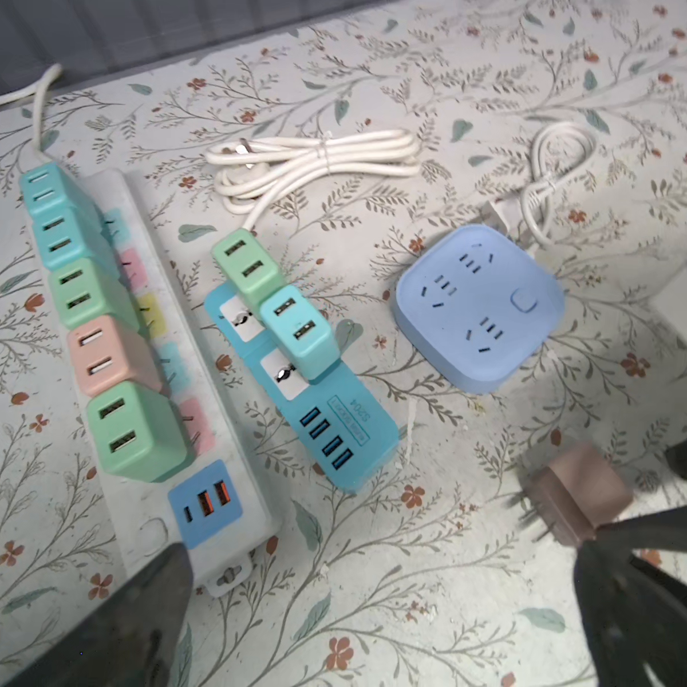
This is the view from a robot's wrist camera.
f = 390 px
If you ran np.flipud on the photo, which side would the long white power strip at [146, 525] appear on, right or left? left
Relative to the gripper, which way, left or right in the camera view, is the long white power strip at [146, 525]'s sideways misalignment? left
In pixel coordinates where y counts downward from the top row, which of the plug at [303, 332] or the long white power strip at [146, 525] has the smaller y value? the plug
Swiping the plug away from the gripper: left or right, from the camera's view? left
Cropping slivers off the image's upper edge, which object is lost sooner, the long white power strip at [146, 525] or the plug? the plug
